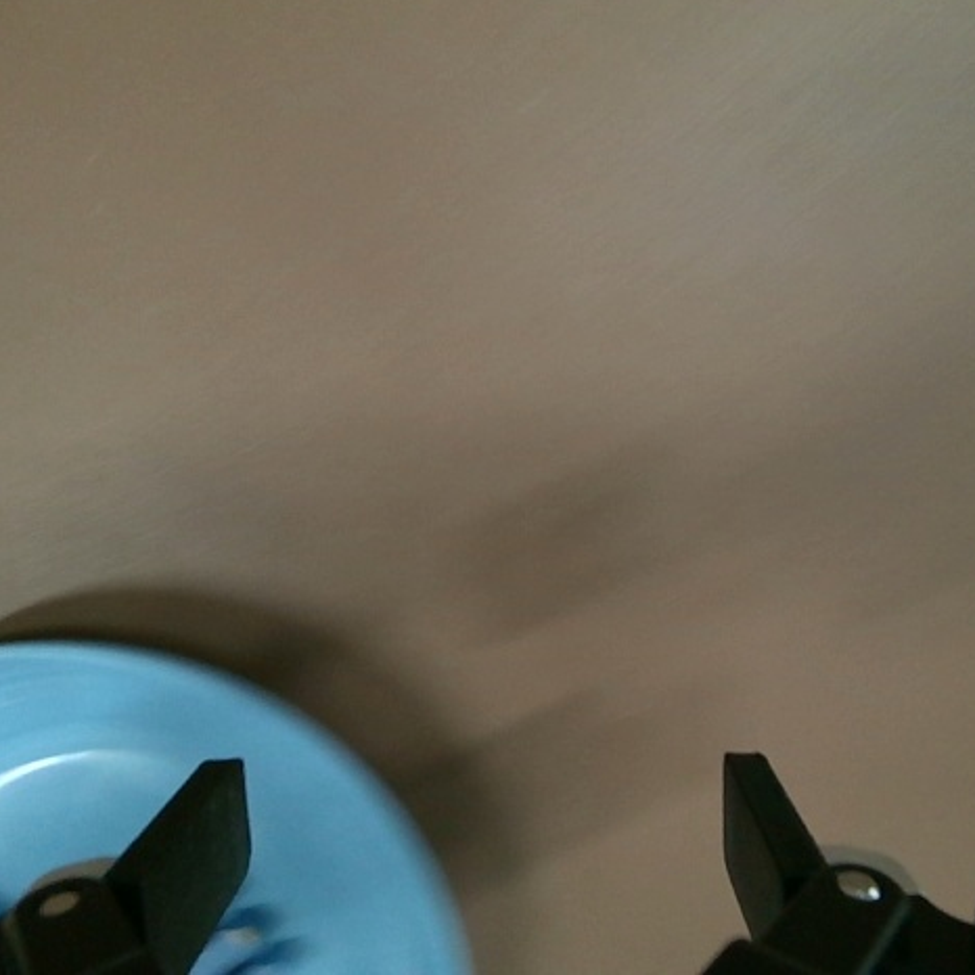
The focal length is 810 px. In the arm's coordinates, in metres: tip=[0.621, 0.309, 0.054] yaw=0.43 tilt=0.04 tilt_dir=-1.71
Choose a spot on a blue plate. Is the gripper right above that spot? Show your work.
Blue plate: at (19, 760)
Where the gripper would land: (500, 664)
Offset right in the picture ≈ -0.131 m
Offset up in the picture ≈ -0.024 m
Picture right, in the arm's axes = (cos(yaw), sin(yaw)) = (cos(0.43), sin(0.43)) = (0.909, 0.417)
Picture up, in the arm's axes = (-sin(yaw), cos(yaw)) = (-0.417, 0.909)
Move = offset right * picture right + offset up * picture up = -0.131 * (0.909, 0.417) + (-0.024) * (-0.417, 0.909) = (-0.109, -0.076) m
New position = tip + move = (0.621, 0.309) + (-0.109, -0.076) = (0.512, 0.233) m
Distance to move = sqrt((-0.109)^2 + (-0.076)^2) = 0.133 m
Lined up (within 0.02 m)? 0.133 >= 0.02, so no
